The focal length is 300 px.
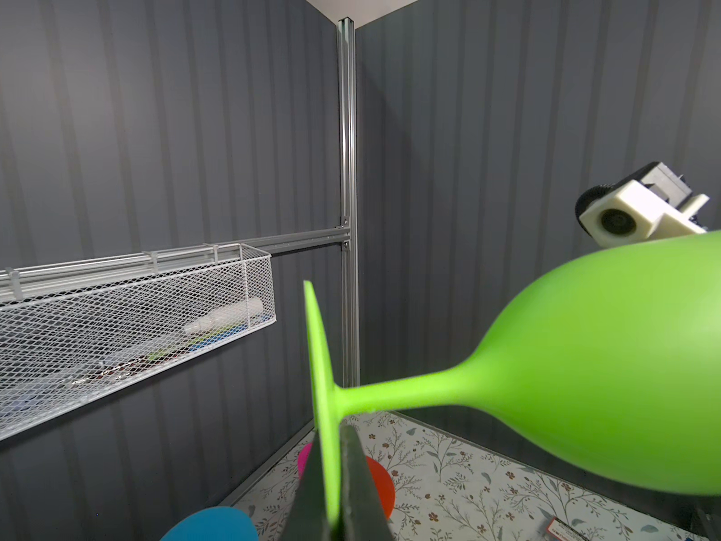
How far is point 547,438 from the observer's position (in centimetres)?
9.8

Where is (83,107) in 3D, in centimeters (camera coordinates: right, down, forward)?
(-34.5, -18.9, 34.5)

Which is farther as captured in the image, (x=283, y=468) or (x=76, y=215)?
(x=283, y=468)

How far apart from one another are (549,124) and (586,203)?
45.5 centimetres

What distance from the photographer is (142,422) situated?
1.452ft

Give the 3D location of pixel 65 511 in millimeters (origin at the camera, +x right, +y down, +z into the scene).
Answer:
(-396, 301, 369)

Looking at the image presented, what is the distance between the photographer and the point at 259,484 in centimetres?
60.2

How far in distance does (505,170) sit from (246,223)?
1.758 feet

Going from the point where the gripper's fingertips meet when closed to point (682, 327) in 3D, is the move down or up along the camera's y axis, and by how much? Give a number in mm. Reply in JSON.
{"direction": "up", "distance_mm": 37}

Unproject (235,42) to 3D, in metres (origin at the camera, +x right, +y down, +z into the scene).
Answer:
(-0.223, -0.376, 0.515)

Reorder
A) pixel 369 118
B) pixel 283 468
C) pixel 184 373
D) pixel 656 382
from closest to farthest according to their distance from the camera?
pixel 656 382 → pixel 184 373 → pixel 283 468 → pixel 369 118

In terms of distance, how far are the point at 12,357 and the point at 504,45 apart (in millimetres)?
846

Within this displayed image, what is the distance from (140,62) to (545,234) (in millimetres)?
742

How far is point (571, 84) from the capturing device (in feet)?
1.899

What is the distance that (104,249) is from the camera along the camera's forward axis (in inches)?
14.97

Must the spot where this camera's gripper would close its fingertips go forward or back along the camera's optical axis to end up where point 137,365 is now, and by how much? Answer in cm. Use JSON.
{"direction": "forward", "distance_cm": 24.0}

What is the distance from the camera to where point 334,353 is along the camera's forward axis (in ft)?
2.926

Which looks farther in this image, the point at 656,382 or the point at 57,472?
the point at 57,472

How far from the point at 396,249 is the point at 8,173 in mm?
702

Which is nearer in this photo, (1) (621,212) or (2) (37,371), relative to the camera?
(1) (621,212)

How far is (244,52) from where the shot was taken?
1.754 feet

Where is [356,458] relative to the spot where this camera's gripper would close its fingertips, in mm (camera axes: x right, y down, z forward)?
(8, -6, -16)

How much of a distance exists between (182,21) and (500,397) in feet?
1.979

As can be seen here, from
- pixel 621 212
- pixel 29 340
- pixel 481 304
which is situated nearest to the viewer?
pixel 621 212

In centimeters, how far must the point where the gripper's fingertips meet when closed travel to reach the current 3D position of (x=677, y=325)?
9.8

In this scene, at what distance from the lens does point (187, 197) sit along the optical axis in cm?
47.0

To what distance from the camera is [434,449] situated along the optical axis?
70.8cm
